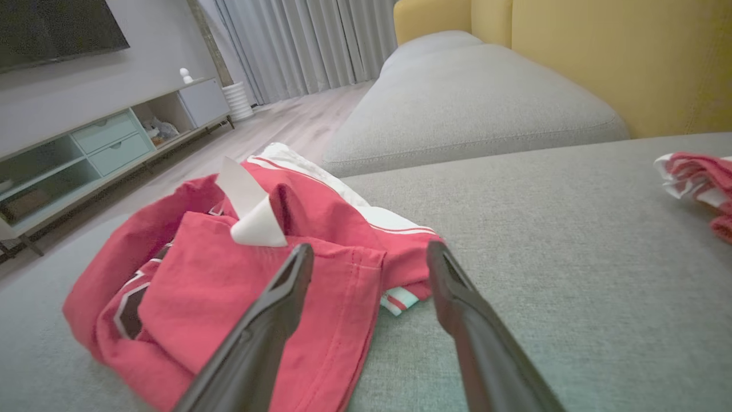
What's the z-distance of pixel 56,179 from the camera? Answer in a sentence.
Pixel 56,179 lies at roughly 162.5 cm from the camera.
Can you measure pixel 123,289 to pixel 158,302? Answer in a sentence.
Pixel 123,289 and pixel 158,302 are 3.2 cm apart.
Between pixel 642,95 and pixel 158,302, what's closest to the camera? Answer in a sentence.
Comparing pixel 642,95 with pixel 158,302, the nearer to the camera is pixel 158,302.
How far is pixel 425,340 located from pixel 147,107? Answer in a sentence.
Between pixel 425,340 and pixel 147,107, the distance is 299.6 cm.
